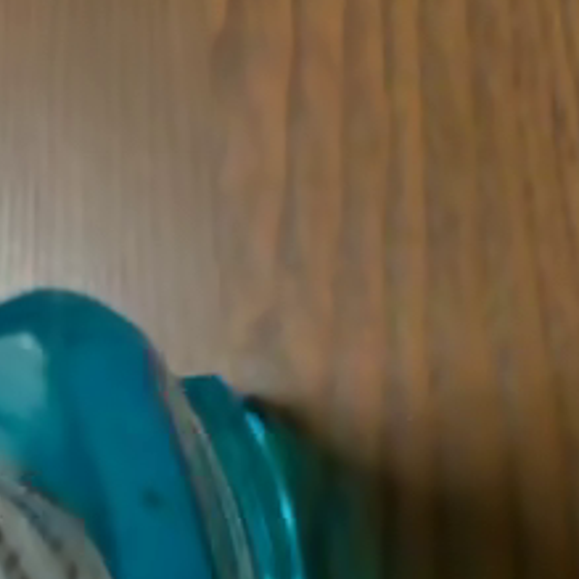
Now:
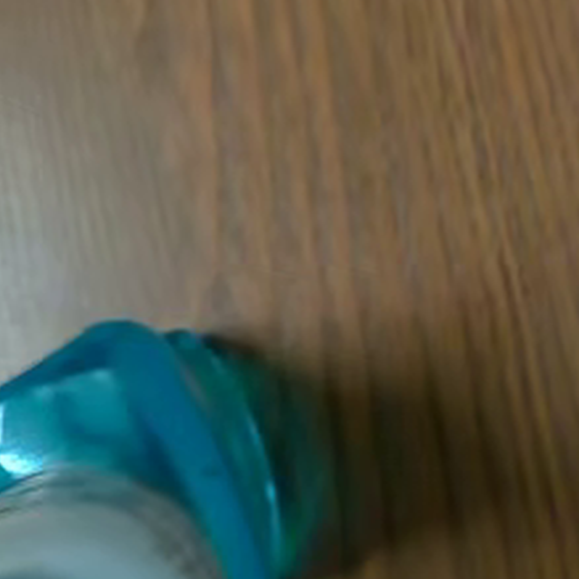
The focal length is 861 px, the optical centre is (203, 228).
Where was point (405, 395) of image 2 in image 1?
[478, 478]
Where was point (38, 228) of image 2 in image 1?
[78, 236]
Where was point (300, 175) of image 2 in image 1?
[376, 207]
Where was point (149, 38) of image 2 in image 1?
[226, 46]
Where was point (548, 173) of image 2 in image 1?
out of view
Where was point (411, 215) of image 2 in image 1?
[503, 265]
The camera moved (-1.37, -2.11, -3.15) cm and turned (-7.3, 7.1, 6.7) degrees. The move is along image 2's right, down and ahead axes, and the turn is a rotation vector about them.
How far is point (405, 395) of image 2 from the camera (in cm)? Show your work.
Same point in image 1: (478, 478)
Lens distortion: small
With the camera's turn undone = (478, 478) rotated by (7.3, -7.1, -6.7) degrees = (378, 331)
Shift in y = 331 - 395 = -64 px
Pixels from centre = 331 - 228 = 103 px
Depth = (focal length × move down - pixels from centre × move ahead) / shift = (861 × (-2.11) - 103 × (-3.15)) / (-64) = (-1816.71 - (-324.45)) / (-64) = -1492.26 / (-64) = 23.3 cm
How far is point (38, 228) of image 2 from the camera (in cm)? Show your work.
Same point in image 1: (78, 236)
Lens distortion: small
With the camera's turn undone = (78, 236) rotated by (7.3, -7.1, -6.7) degrees = (-39, 146)
Shift in y = 146 - 228 = -82 px
Pixels from centre = 146 - 228 = -82 px
Depth = (focal length × move down - pixels from centre × move ahead) / shift = (861 × (-2.11) - (-82) × (-3.15)) / (-82) = (-1816.71 - 258.3) / (-82) = -2075.01 / (-82) = 25.3 cm
